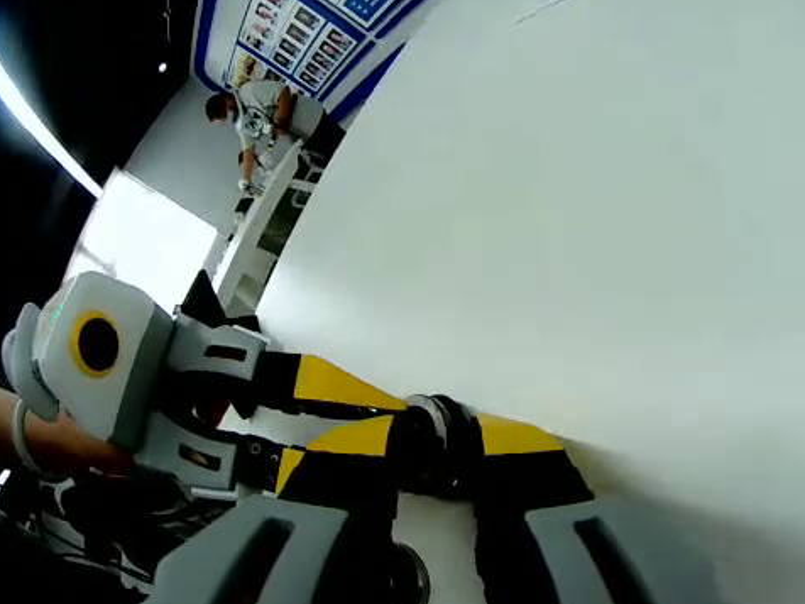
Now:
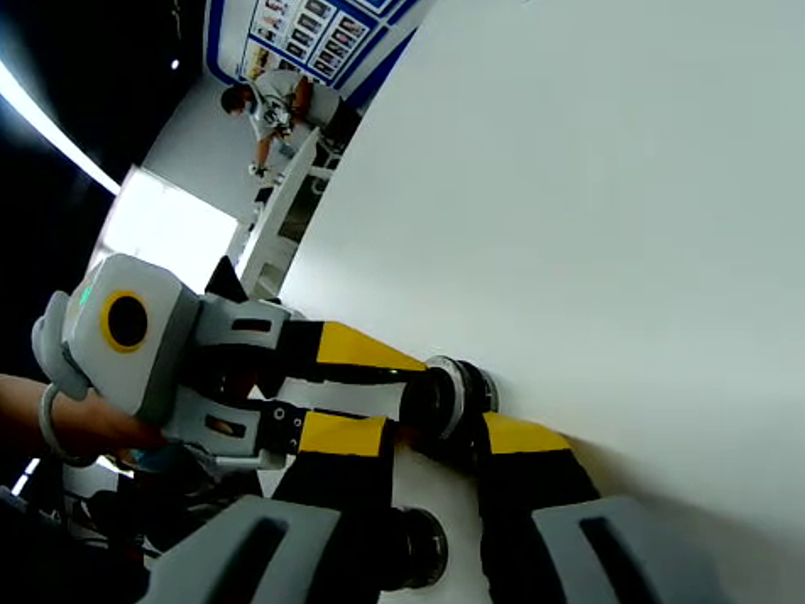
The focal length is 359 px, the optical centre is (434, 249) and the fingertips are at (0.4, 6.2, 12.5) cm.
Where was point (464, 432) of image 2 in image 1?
[440, 472]
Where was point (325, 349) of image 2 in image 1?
[302, 384]
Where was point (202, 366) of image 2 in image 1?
[175, 392]
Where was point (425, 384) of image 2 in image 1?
[409, 419]
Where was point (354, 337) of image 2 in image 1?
[331, 372]
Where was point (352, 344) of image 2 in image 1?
[330, 379]
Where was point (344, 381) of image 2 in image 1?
[321, 415]
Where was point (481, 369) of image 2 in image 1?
[461, 405]
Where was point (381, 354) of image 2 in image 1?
[359, 391]
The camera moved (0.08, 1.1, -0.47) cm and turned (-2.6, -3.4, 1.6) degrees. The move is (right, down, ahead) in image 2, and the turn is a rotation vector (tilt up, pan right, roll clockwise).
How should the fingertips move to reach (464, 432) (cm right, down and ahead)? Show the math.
In image 1: (440, 472)
Lens distortion: too large to triangulate
Depth ~ 12.1 cm
Right of the camera ~ 1.1 cm
Down from the camera ~ 6.8 cm
From the fingertips = (right, down, depth) - fingertips = (1.1, 6.8, 12.1) - (0.4, 6.2, 12.5) = (0.7, 0.6, -0.4) cm
Would the fingertips close on that exact spot? yes
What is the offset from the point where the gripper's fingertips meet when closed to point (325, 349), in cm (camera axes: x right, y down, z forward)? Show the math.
In image 1: (302, 384)
Lens distortion: too large to triangulate
Depth ~ 14.2 cm
Right of the camera ~ -4.6 cm
Down from the camera ~ 4.2 cm
From the fingertips = (right, down, depth) - fingertips = (-4.6, 4.2, 14.2) - (0.4, 6.2, 12.5) = (-5.0, -2.0, 1.7) cm
Would the fingertips close on that exact spot? no
